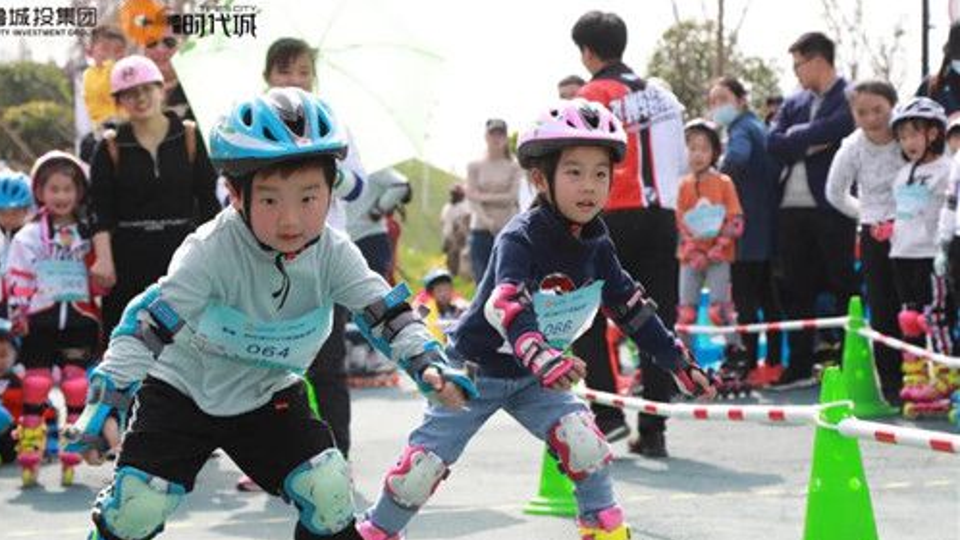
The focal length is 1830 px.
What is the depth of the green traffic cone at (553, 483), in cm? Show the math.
Opposite edges: (546, 450), (547, 516)
True size ≈ 31.4 cm
Size in the image = √((547 - 546)² + (516 - 450)²) = 66 px
Distance from the camera = focal length × true size / size in the image = 1830 × 31.4 / 66 = 870.6 cm
